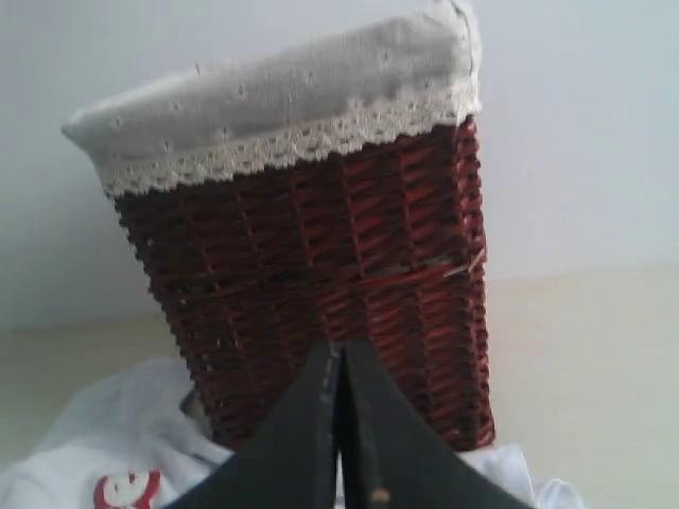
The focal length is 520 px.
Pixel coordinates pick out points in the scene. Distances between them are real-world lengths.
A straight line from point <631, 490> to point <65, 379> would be 712 mm long.
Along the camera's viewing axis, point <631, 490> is 436 mm out.
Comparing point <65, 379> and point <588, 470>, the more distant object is point <65, 379>.
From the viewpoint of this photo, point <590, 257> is 714 mm away.
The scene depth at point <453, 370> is 447 mm.
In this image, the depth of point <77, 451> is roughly 585 mm.
